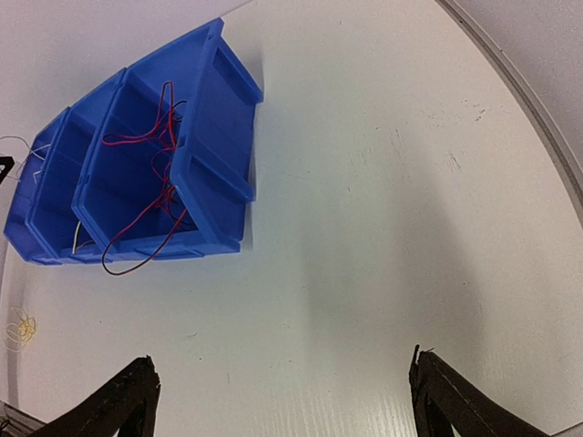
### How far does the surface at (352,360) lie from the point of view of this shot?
229 mm

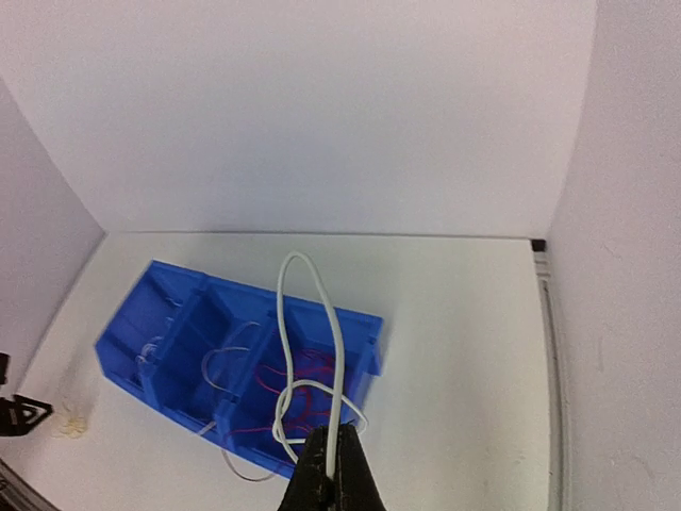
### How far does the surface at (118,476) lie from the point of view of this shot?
478 mm

